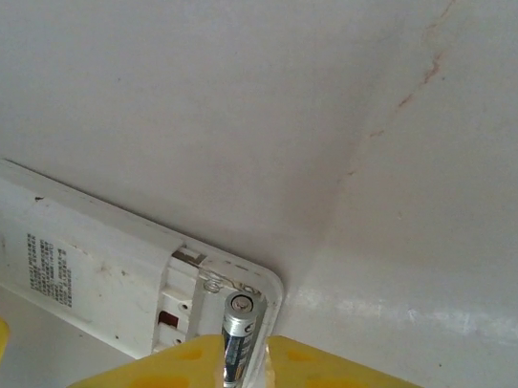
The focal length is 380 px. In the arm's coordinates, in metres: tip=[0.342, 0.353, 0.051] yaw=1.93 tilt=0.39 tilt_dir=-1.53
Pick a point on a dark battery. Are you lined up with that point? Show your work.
Dark battery: at (242, 337)
Going straight down, the gripper lands at: (272, 304)
Gap right in the image ≈ -0.008 m
Gap up in the image ≈ -0.009 m
Image right, in the arm's axes = (cos(yaw), sin(yaw)) = (cos(1.93), sin(1.93)) = (-0.352, 0.936)
Image up, in the arm's axes = (-sin(yaw), cos(yaw)) = (-0.936, -0.352)
Move = gap right × image right + gap up × image up = -0.008 × (-0.352, 0.936) + (-0.009) × (-0.936, -0.352) = (0.011, -0.004) m
Target = tip + move = (0.342, 0.353) + (0.011, -0.004) = (0.353, 0.349) m
Distance to move = √(0.011² + (-0.004)²) = 0.012 m
Lined up (within 0.02 m)? 0.012 < 0.02, so yes
